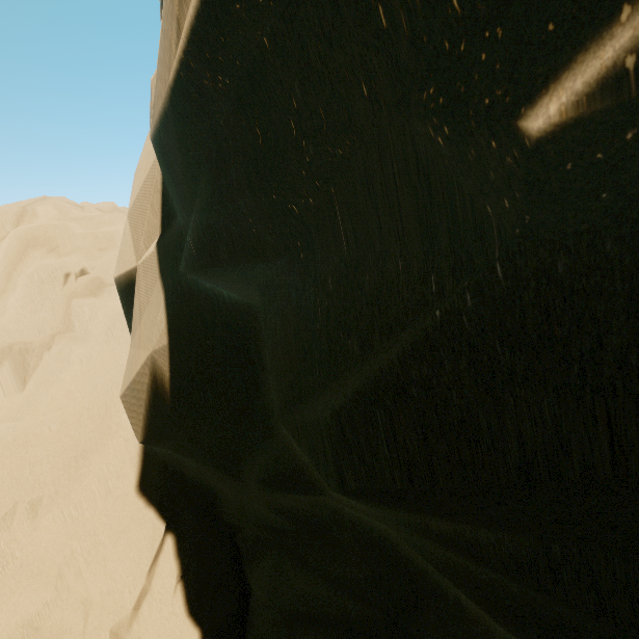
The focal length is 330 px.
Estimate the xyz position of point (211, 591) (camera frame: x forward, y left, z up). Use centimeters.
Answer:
(713, 230, -579)

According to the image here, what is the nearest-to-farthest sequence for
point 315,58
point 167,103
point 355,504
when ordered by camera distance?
point 315,58, point 167,103, point 355,504

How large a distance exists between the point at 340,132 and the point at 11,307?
911 centimetres

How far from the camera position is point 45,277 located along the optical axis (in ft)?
23.6

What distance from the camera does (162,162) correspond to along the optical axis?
2.61m

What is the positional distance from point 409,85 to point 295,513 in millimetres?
4685

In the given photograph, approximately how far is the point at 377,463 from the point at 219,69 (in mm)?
1660

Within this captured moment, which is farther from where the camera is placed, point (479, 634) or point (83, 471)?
point (83, 471)

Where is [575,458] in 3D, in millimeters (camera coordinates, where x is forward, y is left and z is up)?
(815, -625, -340)

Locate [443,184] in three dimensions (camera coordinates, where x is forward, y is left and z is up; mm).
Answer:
(827, -309, 338)

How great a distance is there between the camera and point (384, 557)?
11.1 ft

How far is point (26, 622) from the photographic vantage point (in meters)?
4.76

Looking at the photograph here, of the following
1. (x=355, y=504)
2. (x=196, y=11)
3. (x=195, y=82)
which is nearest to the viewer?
(x=196, y=11)

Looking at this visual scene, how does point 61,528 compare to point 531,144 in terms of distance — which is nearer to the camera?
point 531,144

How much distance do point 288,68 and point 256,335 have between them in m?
2.08

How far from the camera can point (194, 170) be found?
1985mm

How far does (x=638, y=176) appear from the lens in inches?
21.1

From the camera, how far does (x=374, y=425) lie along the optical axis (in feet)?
3.88

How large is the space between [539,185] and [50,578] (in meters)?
7.66

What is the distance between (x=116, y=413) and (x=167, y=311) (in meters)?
4.60

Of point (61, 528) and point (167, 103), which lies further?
point (61, 528)

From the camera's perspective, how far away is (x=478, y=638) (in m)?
2.71

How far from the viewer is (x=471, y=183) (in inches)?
29.5
